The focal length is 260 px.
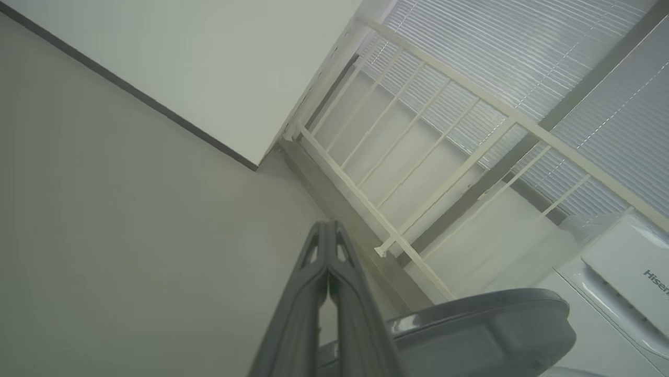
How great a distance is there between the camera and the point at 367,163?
4.683 feet

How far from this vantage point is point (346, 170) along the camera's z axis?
1.498 m

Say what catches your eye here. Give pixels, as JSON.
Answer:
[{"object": "white panel", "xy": [624, 262]}]
